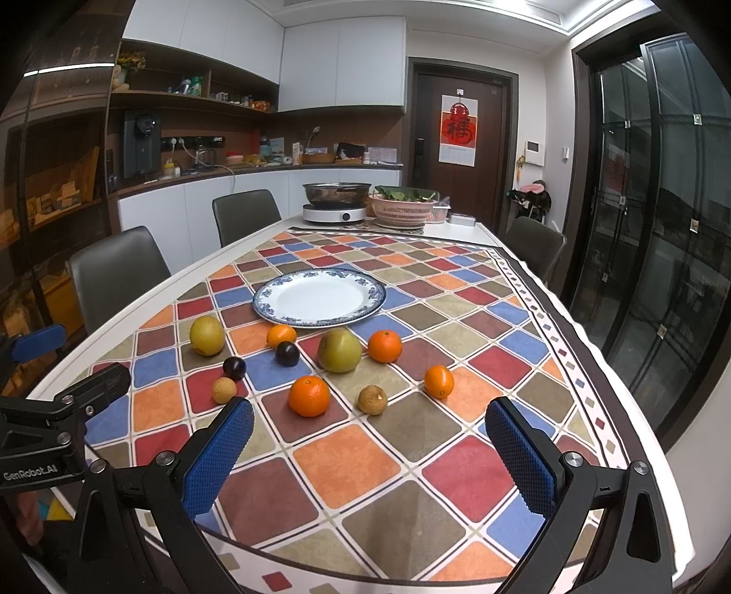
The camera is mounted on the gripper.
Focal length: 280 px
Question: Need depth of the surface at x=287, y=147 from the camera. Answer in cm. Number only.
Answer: 215.4

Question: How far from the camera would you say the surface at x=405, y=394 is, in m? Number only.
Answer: 0.287

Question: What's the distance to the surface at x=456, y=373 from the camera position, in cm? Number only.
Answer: 31.7

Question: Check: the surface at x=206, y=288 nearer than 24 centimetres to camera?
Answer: No.

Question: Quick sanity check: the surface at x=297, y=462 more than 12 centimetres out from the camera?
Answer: Yes.

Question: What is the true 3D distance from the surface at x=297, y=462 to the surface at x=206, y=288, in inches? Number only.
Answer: 17.2

